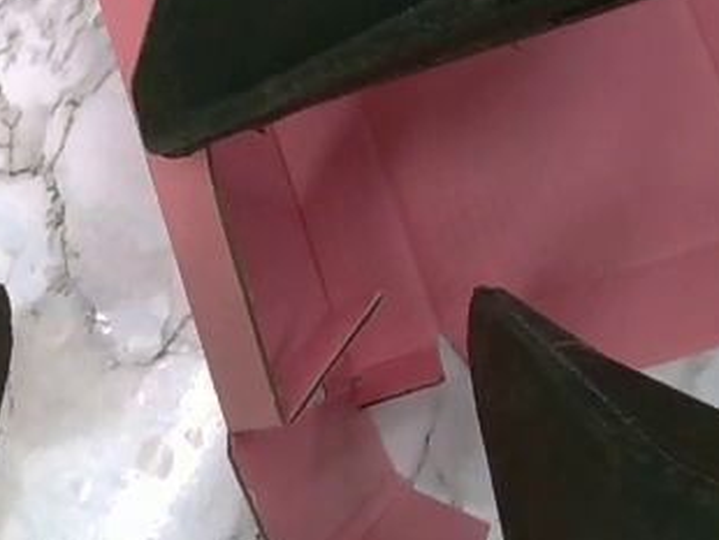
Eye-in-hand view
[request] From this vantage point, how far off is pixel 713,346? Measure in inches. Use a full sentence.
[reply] The camera's distance to pixel 713,346 comes out to 8.5 inches.
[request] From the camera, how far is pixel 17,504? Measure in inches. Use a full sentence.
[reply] The camera is separated from pixel 17,504 by 9.4 inches.
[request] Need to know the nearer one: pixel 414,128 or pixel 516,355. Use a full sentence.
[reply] Of pixel 414,128 and pixel 516,355, nearest the camera position is pixel 516,355.
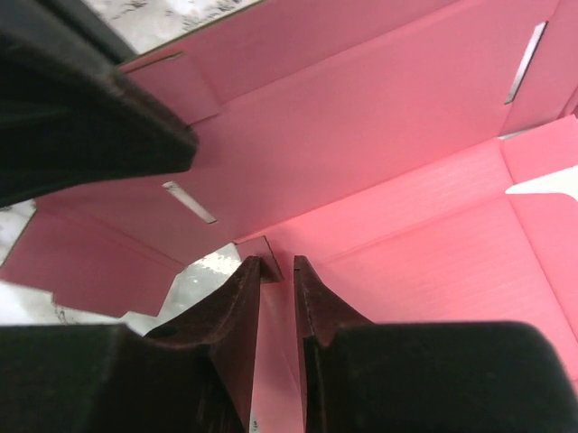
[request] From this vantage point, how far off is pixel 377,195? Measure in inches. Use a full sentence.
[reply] The camera's distance to pixel 377,195 comes out to 6.2 inches.
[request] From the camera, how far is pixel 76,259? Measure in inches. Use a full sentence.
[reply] The camera is separated from pixel 76,259 by 4.5 inches.
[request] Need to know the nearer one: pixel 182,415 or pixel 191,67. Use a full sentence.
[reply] Of pixel 182,415 and pixel 191,67, nearest the camera position is pixel 182,415.
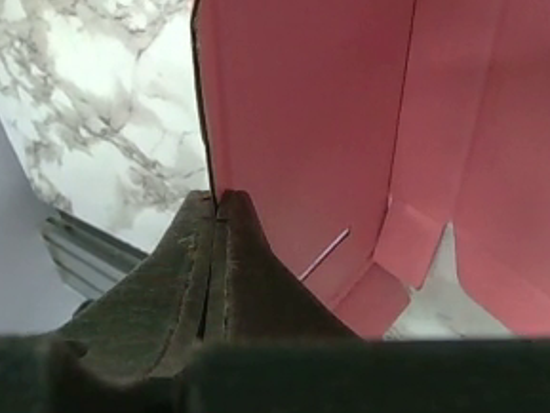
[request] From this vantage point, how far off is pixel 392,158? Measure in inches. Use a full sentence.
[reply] The camera's distance to pixel 392,158 comes out to 9.2 inches.
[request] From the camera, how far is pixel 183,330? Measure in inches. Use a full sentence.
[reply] The camera is separated from pixel 183,330 by 3.3 inches.
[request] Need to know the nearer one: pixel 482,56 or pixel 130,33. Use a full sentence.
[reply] Of pixel 482,56 and pixel 130,33, nearest the camera position is pixel 482,56.
